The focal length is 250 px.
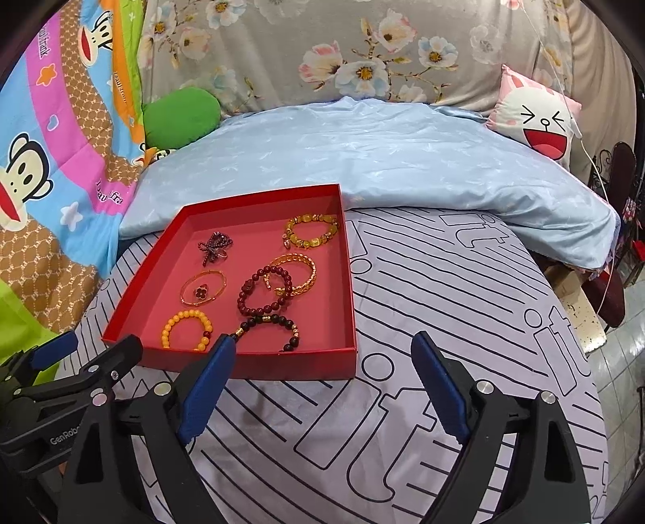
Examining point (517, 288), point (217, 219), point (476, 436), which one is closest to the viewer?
point (476, 436)

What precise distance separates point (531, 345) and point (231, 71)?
1201mm

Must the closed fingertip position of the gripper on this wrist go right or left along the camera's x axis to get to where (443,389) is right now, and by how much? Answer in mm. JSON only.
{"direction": "right", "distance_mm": 41}

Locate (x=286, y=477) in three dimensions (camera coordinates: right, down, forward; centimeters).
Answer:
(-2.7, 14.5, 13.0)

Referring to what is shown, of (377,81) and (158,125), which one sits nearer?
(158,125)

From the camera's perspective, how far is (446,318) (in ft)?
0.690

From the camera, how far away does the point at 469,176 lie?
0.358m

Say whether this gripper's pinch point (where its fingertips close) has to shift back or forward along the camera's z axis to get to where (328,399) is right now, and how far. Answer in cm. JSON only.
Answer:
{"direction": "forward", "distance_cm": 4.3}

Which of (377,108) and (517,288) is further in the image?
(377,108)

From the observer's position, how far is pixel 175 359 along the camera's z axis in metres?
0.169

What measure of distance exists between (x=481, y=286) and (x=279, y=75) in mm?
1035

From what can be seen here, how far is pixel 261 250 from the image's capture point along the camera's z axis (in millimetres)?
310

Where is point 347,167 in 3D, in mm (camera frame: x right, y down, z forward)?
(40, -175, 395)

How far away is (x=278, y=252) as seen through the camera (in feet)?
0.998

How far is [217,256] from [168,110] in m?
0.845

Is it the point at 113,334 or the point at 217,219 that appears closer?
the point at 113,334

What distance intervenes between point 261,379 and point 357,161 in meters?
0.375

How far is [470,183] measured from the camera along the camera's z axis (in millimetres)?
339

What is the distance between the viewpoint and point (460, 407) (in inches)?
2.38

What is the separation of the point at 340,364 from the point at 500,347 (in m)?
0.149

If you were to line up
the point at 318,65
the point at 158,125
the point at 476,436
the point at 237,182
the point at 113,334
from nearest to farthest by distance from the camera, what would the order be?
the point at 476,436 < the point at 113,334 < the point at 237,182 < the point at 158,125 < the point at 318,65

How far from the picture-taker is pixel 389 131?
0.570m

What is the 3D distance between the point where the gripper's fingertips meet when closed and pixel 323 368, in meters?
0.049

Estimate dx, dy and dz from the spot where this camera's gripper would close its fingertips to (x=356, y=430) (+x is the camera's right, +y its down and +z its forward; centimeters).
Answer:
(2.3, 7.8, 2.4)

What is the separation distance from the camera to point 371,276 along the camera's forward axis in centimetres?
25.9

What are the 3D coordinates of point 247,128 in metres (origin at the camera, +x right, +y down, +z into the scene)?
(-0.269, -0.502, 0.748)

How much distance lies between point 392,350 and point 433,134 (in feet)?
2.020
